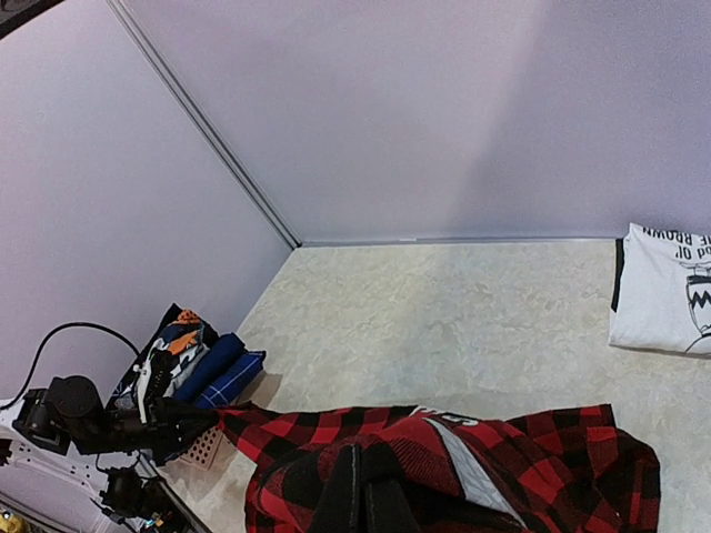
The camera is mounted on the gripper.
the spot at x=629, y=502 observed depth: 282mm
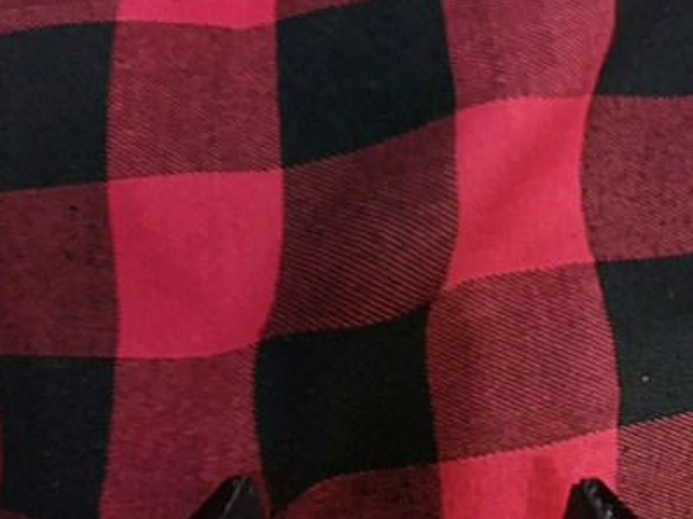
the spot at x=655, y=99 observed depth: 125mm
